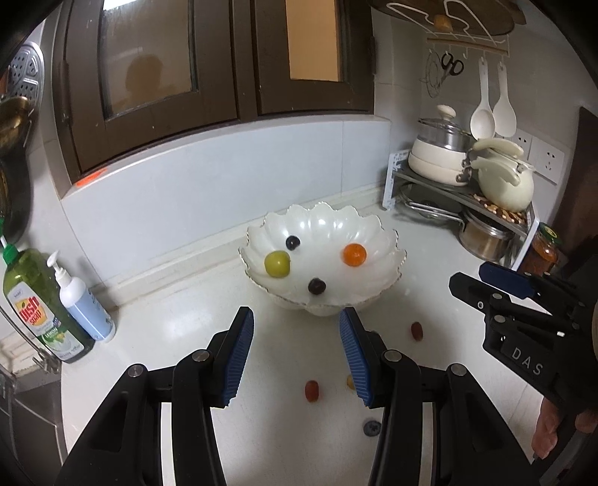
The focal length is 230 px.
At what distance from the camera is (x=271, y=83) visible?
0.384 metres

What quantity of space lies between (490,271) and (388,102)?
571 mm

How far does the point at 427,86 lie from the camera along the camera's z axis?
429 mm

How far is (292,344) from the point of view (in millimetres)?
316

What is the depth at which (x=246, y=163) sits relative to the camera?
0.396 m

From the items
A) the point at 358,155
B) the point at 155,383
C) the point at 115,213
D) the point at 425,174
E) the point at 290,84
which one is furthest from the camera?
the point at 358,155

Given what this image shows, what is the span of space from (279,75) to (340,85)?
173 millimetres

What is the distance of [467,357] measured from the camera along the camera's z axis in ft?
0.850

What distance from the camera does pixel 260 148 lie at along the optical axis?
394 millimetres

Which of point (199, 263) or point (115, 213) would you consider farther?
point (199, 263)

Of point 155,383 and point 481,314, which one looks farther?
point 481,314

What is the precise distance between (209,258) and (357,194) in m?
0.408

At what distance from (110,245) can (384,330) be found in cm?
49.3

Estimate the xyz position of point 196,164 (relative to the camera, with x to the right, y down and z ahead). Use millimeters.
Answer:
(-171, -153, 345)

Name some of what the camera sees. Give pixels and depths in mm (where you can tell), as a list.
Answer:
- pump bottle [80,303]
- orange fruit [354,255]: 412 mm
- red tomato [312,391]: 248 mm
- white scalloped bowl [325,211]: 496 mm
- blueberry [372,428]: 200 mm
- green fruit [277,264]: 388 mm

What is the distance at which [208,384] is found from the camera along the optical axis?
0.216ft

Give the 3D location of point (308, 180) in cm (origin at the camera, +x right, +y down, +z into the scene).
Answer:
(2.6, -16.4, 49.3)

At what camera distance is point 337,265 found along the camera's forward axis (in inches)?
17.07
